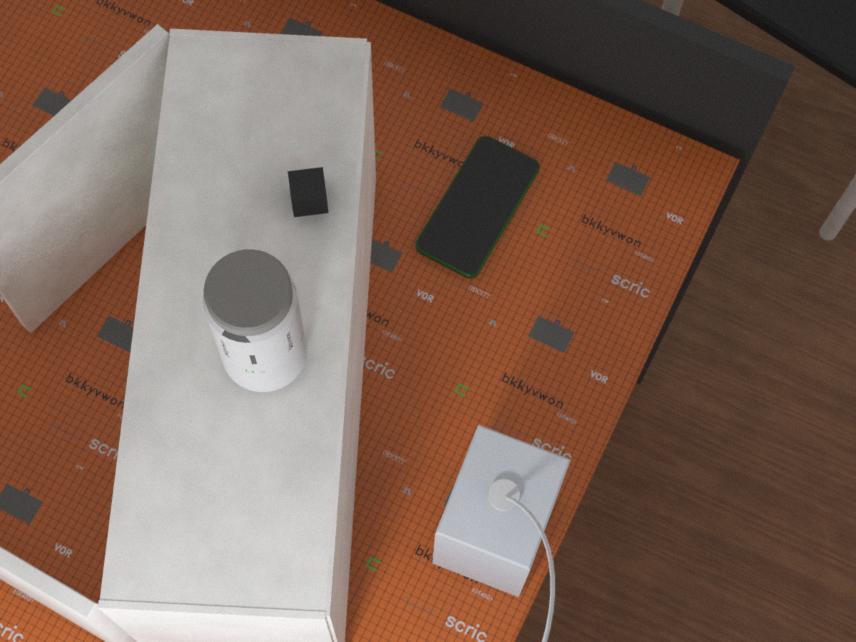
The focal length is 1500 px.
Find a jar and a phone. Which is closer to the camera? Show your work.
Jar: at (255, 319), depth ≈ 109.3 cm
Phone: at (477, 207), depth ≈ 158.6 cm
Comparison: 109.3 < 158.6
Answer: jar
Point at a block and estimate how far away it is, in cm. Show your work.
Location: (308, 192)
Endpoints: (305, 169), (311, 215)
Size in the image = √((311 − 305)² + (215 − 169)²) = 46 px
Physical size ≈ 3.9 cm
Distance = focal length × physical size / size in the image = 1500 × 3.9 / 46 = 127.2 cm
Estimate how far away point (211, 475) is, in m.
1.203
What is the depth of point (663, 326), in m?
2.156
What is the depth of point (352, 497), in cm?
144.8
